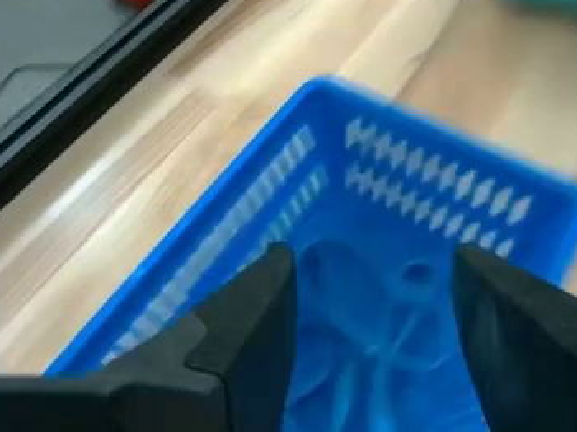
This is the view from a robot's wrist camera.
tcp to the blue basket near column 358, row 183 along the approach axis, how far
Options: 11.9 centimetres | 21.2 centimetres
11.9 centimetres
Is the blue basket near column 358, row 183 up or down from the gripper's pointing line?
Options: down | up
down
